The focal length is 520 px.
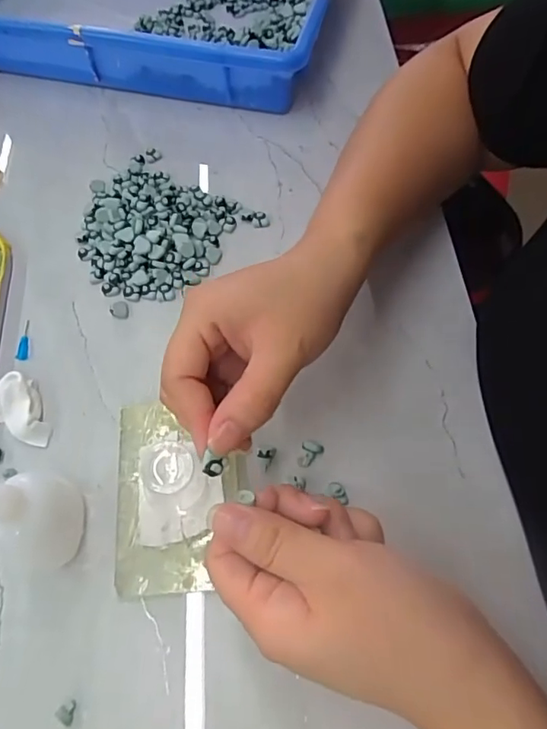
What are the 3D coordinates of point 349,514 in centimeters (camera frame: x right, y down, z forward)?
(3.3, 6.7, 25.0)

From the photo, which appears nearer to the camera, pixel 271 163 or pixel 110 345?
pixel 110 345

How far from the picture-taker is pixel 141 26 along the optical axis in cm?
46.1

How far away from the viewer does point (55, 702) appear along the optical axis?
26.4cm

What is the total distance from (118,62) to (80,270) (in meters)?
0.191

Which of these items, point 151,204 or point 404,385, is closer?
point 404,385

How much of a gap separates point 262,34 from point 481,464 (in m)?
0.383

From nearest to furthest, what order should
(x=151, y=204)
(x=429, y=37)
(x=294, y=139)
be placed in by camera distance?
(x=151, y=204) < (x=294, y=139) < (x=429, y=37)

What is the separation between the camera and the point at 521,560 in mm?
290

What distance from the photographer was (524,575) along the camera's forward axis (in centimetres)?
28.7

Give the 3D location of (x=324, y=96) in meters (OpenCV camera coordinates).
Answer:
(0.044, -0.235, 0.439)

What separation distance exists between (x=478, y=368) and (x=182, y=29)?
0.411 meters

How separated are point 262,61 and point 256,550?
336 mm

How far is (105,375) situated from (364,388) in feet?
0.540

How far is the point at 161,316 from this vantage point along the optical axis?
0.352 m

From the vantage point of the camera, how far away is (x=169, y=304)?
35.3 centimetres

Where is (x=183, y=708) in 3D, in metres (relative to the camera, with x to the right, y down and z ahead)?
(-0.045, 0.165, 0.266)

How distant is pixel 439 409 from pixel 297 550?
0.497 ft

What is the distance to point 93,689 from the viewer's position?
26.8cm

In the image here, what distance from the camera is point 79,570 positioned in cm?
28.5

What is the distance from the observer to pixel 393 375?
1.097 ft

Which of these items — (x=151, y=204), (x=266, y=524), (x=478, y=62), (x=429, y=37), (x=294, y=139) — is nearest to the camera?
(x=266, y=524)

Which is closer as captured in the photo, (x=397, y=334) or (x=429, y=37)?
(x=397, y=334)
